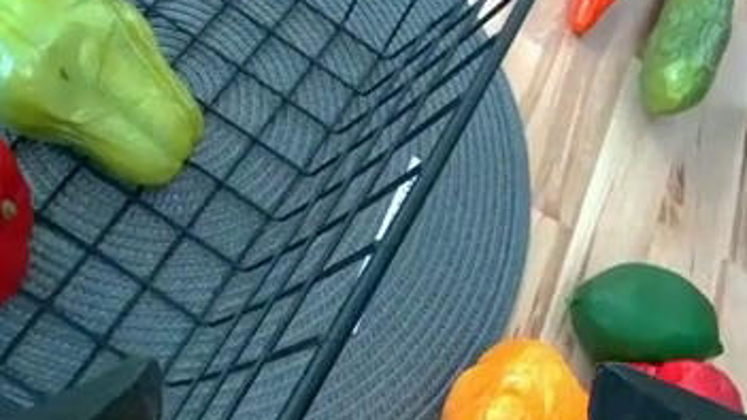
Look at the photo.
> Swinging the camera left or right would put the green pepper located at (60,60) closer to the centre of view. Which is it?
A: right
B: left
B: left
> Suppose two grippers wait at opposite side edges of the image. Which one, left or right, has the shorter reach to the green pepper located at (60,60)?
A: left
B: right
A: left
